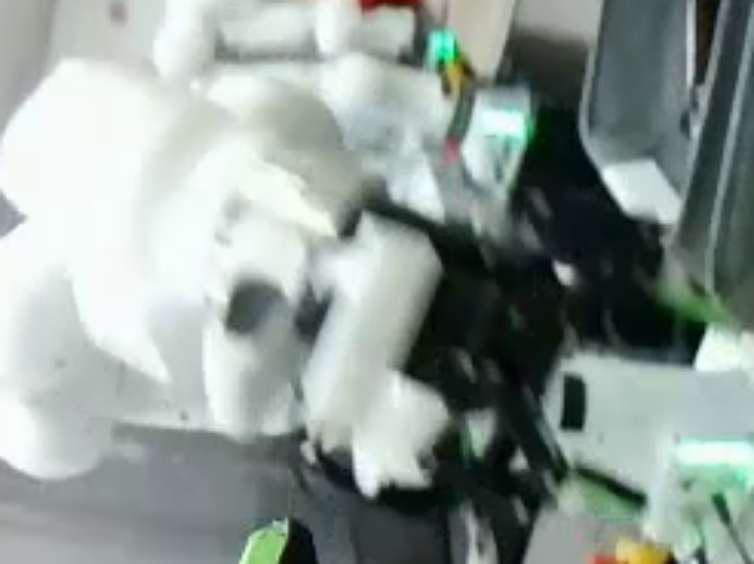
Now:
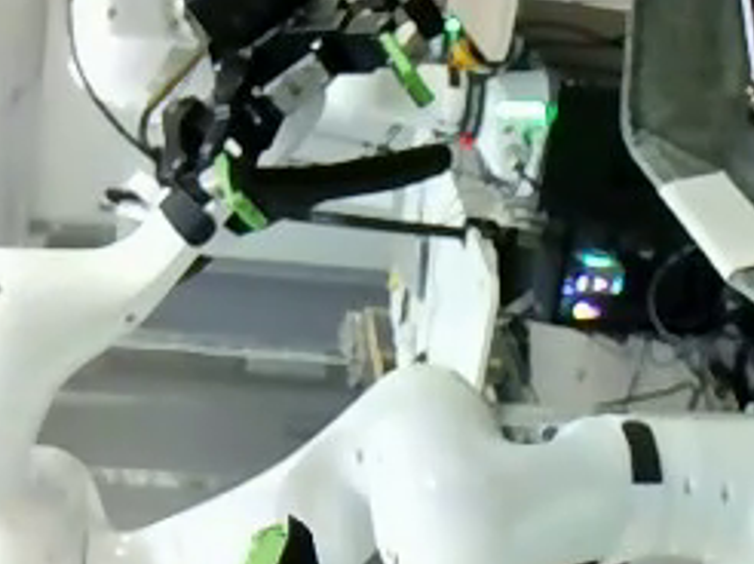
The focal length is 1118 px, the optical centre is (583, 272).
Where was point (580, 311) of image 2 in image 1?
hidden
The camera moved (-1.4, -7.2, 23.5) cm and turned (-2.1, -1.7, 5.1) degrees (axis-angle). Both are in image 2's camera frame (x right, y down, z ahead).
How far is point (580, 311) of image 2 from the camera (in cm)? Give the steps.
In image 1: hidden, so can't triangulate
Estimated depth ≈ 271.5 cm
